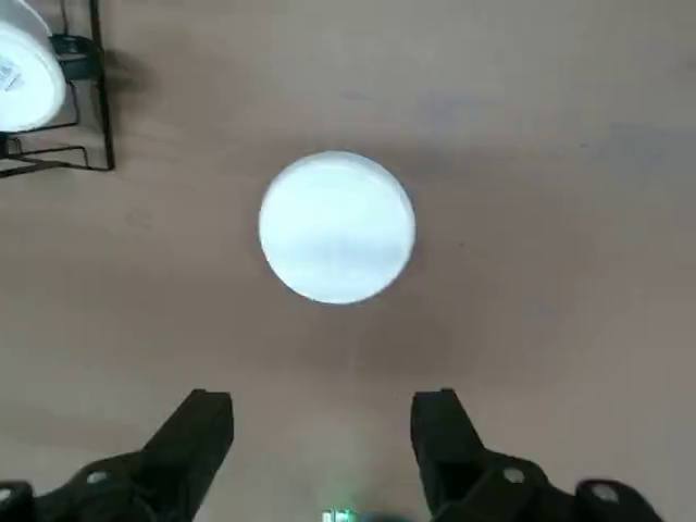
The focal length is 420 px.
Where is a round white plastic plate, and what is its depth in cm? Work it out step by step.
Location: (336, 227)
Edge pixels: (281, 172), (391, 282)
Size in the image = √((391 - 281)² + (282 - 172)²) = 156 px
True size ≈ 17.5 cm
Distance = focal length · true size / size in the image = 420 · 17.5 / 156 = 47.1 cm
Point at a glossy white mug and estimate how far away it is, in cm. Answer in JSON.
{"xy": [27, 81], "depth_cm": 33.2}
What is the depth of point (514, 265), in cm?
49.9
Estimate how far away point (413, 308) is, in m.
0.530
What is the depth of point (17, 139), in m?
0.481
